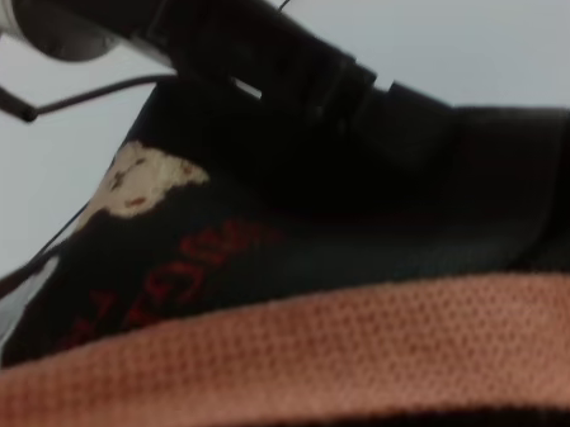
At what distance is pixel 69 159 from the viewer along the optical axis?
83.2 cm

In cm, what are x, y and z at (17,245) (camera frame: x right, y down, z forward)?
(-28.3, 3.4, 83.3)

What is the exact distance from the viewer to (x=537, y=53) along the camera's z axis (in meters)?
0.694

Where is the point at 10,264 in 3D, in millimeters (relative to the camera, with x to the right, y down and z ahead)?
(-290, 54, 834)

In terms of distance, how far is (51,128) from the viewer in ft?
2.674

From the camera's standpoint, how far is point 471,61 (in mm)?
725

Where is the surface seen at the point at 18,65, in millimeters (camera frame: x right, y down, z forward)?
(-259, -145, 773)

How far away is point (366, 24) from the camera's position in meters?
0.816

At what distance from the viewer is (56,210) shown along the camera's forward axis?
2.756 feet

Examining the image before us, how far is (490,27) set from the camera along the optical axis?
0.733 m

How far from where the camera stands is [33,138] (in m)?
0.810

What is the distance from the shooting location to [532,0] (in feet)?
2.369
